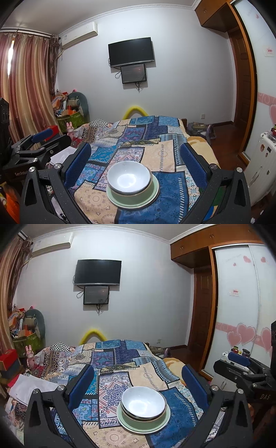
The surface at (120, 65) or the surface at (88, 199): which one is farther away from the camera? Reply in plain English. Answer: I'd go with the surface at (120, 65).
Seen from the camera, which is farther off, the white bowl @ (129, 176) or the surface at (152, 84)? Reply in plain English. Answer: The surface at (152, 84), it's more distant.
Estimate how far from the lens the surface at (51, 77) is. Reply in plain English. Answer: About 1.6 m.
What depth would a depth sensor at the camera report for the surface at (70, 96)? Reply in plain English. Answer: The camera is 1.7 m from the surface at (70, 96).
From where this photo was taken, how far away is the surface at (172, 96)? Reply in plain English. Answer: That's 1.7 m.
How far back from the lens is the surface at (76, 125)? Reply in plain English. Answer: The depth is 1.6 m.
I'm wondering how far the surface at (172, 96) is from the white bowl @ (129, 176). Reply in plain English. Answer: They're about 1.6 m apart.
